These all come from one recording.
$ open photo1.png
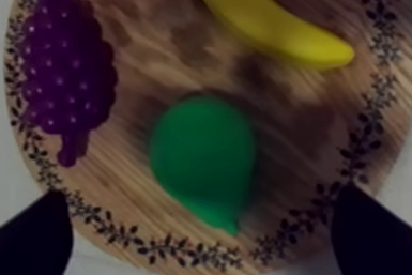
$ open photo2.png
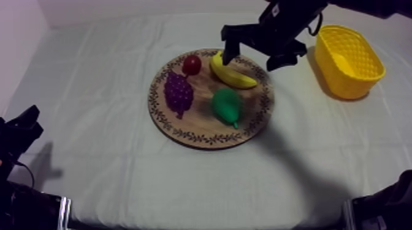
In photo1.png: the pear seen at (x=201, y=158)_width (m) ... 0.06
